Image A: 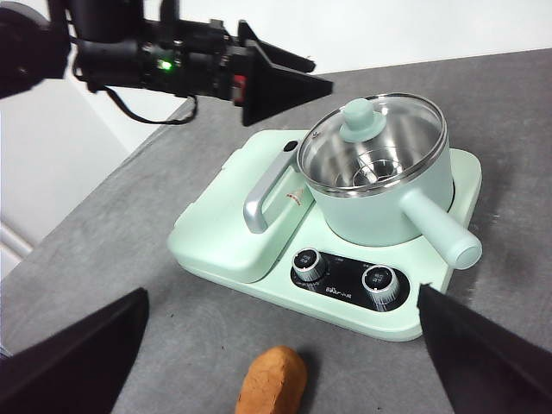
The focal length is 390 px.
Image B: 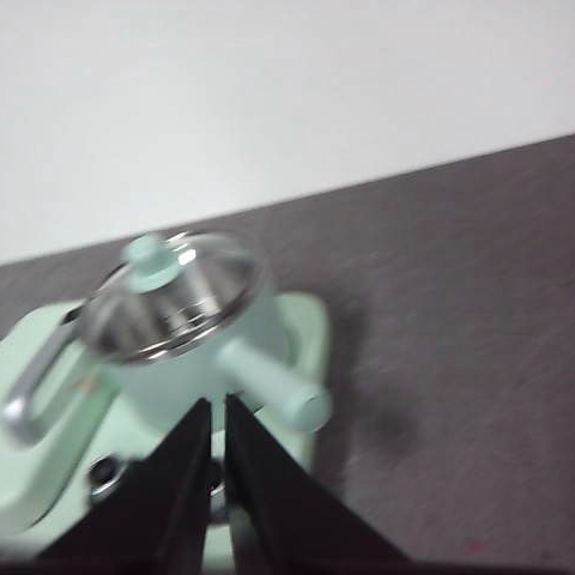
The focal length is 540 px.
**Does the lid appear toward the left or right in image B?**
left

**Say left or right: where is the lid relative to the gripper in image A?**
right

